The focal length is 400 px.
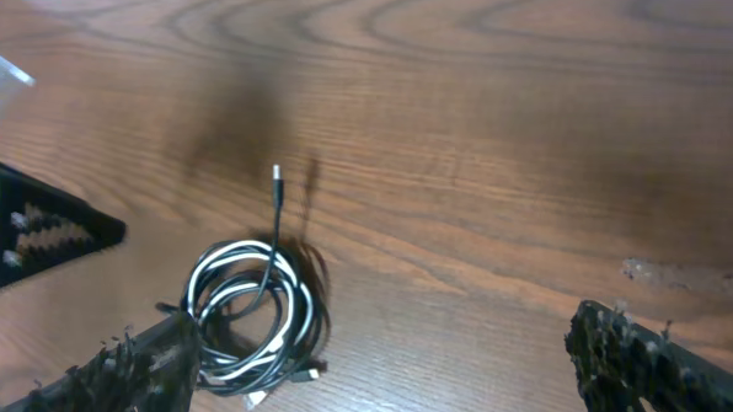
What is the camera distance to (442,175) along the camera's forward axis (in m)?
0.334

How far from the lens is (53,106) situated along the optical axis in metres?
0.557

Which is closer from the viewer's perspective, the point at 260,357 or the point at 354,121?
the point at 260,357

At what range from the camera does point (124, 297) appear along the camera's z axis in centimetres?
41.2

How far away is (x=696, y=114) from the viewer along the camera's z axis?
0.281m

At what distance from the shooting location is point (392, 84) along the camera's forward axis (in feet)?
1.236

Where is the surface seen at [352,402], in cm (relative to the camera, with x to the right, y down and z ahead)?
(-1.1, 15.0, 30.5)

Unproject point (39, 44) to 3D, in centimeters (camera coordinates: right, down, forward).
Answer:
(-50.9, -25.1, 62.1)

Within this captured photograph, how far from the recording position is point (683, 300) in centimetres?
25.3

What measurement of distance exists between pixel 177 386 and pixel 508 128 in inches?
12.02

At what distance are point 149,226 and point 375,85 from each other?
0.925 ft

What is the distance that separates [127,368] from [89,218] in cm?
22.6

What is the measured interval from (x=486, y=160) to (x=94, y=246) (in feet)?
0.949

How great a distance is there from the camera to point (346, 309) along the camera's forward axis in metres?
0.328

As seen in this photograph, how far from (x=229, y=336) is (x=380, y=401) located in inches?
5.82

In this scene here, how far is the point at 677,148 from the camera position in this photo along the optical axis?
0.916 feet

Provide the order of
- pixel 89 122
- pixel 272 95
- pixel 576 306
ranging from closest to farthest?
pixel 576 306 → pixel 272 95 → pixel 89 122

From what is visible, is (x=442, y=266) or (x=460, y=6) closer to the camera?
(x=442, y=266)

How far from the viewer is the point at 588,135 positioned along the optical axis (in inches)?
11.91

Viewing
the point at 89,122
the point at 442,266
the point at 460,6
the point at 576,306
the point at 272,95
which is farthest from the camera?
the point at 89,122

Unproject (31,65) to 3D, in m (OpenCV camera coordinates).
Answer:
(-0.513, -0.215, 0.610)

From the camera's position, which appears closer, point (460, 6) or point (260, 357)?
point (260, 357)

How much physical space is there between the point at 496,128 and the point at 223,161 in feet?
0.900
